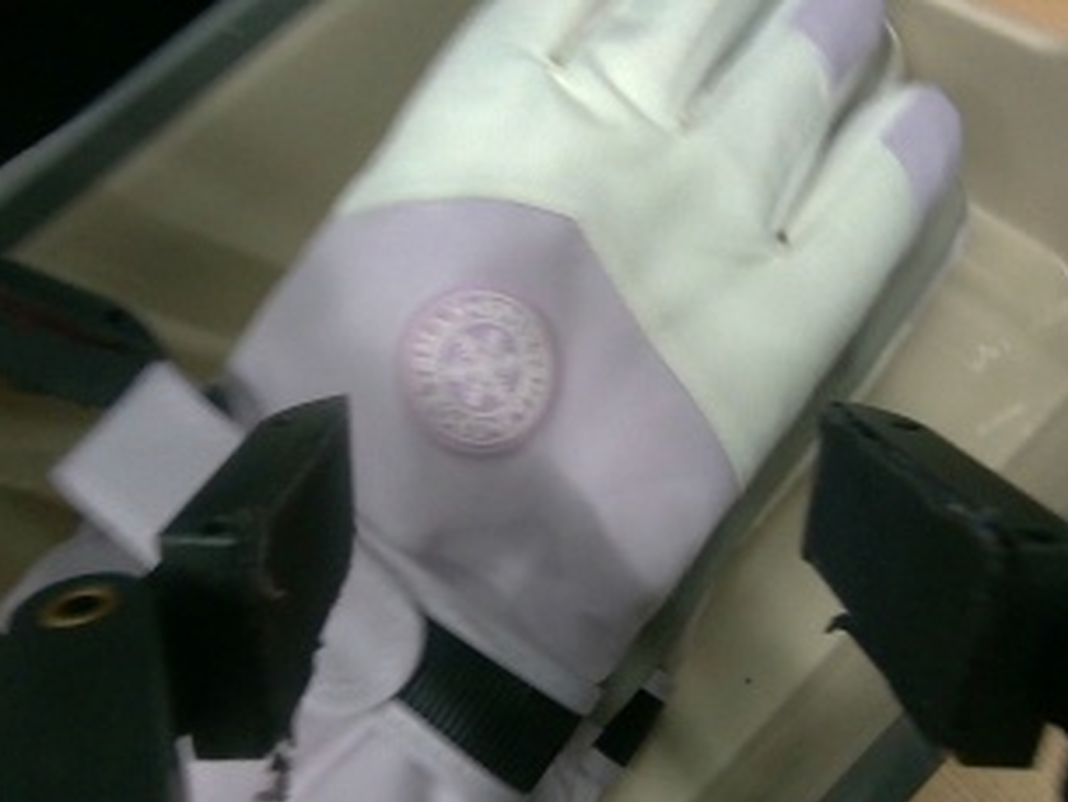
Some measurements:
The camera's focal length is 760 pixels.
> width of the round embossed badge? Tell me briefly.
Close to 27mm.
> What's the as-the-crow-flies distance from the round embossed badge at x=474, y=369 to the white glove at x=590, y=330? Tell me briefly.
roughly 24mm
